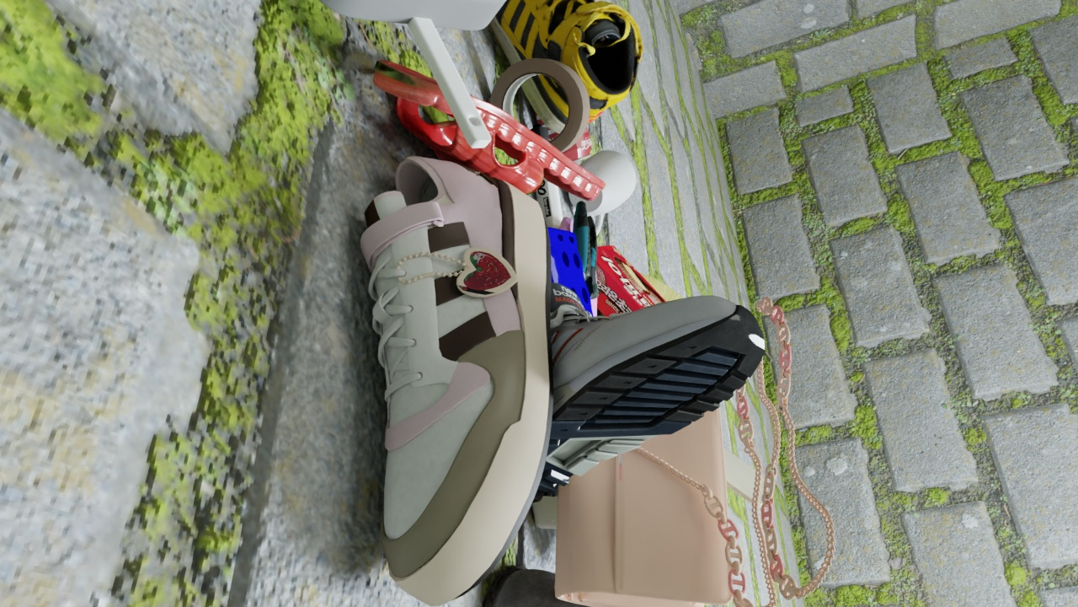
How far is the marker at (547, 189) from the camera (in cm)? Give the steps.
Edge pixels: (533, 126), (558, 228)
True span across the line of sight ≈ 11.3 cm
Apparent span = √((558 - 533)² + (228 - 126)²) = 105 px
Focal length ≈ 770 px
Depth = focal length × true span / apparent span = 770 × 11.3 / 105 = 82.9 cm
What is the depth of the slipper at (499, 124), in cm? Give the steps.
Edge pixels: (374, 84), (603, 181)
True span across the line of sight ≈ 19.3 cm
Apparent span = √((603 - 374)² + (181 - 84)²) = 249 px
Depth = focal length × true span / apparent span = 770 × 19.3 / 249 = 59.7 cm
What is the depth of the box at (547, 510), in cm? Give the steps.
Edge pixels: (534, 506), (754, 472)
True span across the line of sight ≈ 19.1 cm
Apparent span = √((754 - 534)² + (506 - 472)²) = 223 px
Depth = focal length × true span / apparent span = 770 × 19.1 / 223 = 66.0 cm
